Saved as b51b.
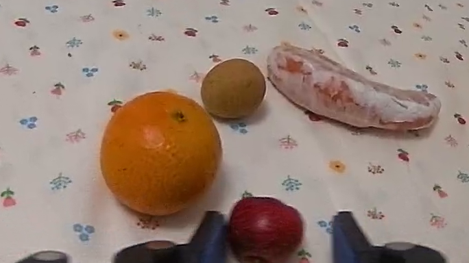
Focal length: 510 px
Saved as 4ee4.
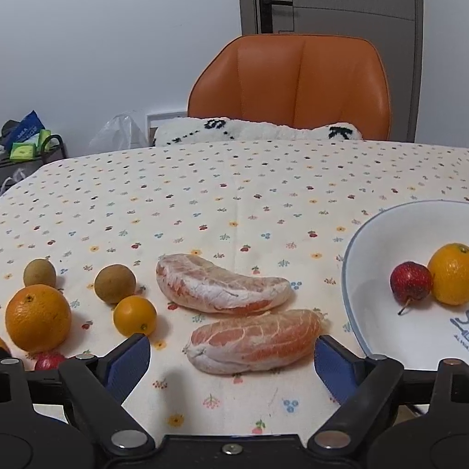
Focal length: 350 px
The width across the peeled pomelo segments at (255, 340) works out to 2.8 cm.
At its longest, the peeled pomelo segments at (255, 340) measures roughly 7.0 cm.
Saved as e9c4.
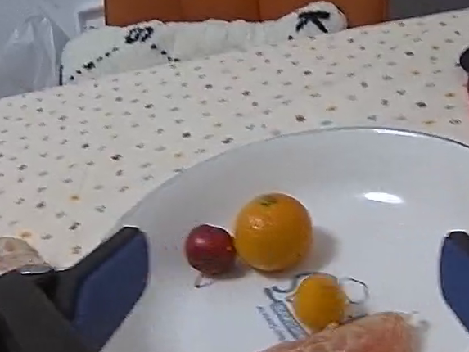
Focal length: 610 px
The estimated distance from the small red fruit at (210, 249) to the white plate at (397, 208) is 9.9 cm.
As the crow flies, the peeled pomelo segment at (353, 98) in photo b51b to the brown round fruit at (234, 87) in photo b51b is 5.4 cm.
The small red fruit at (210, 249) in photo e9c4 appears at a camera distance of 29.4 cm.
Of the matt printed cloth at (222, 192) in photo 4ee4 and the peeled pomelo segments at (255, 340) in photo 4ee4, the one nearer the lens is the peeled pomelo segments.
